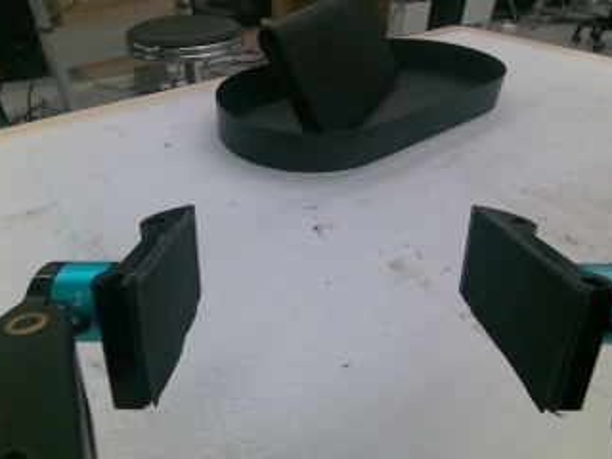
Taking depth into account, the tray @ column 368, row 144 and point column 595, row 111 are 9.9 inches apart.
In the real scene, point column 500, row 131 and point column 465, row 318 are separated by 8.7 inches, point to point.
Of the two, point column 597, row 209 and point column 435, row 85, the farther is point column 435, row 85.
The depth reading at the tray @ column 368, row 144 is 11.5 inches.
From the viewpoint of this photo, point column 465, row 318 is 7.7 inches away.
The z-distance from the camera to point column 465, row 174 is 11.6 inches.
